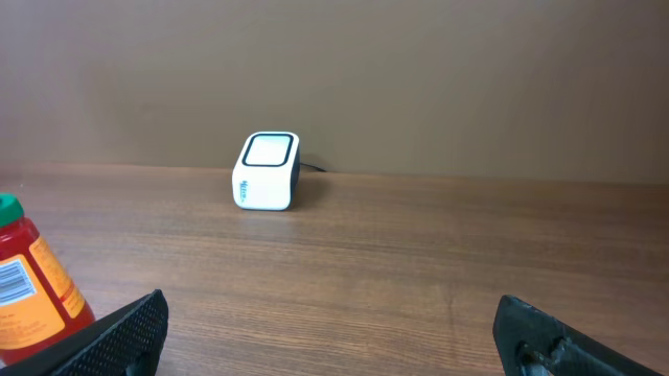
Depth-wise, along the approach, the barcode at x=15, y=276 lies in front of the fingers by 11 cm.
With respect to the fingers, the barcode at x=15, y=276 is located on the left.
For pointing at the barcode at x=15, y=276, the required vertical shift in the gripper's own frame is down.
